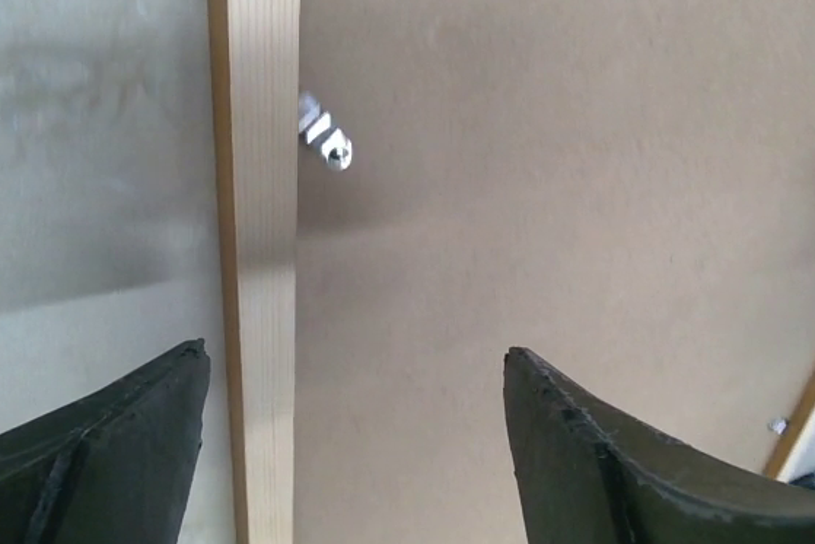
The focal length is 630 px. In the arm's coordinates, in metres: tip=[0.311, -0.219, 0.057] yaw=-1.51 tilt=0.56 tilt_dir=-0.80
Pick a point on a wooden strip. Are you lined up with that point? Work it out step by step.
Wooden strip: at (258, 146)
Where the gripper would land: (302, 279)
Error right in the image ≈ -0.011 m
Error up in the image ≈ 0.043 m
Image right, in the arm's axes = (cos(yaw), sin(yaw)) = (cos(-1.51), sin(-1.51)) = (0.061, -0.998)
Image up, in the arm's axes = (-sin(yaw), cos(yaw)) = (0.998, 0.061)
Move = error right × image right + error up × image up = -0.011 × (0.061, -0.998) + 0.043 × (0.998, 0.061) = (0.042, 0.014) m
New position = tip + move = (0.311, -0.219) + (0.042, 0.014) = (0.353, -0.205) m
Length of the move = √(0.042² + 0.014²) = 0.044 m
Lined up (within 0.02 m)? 0.044 ≥ 0.02, so no
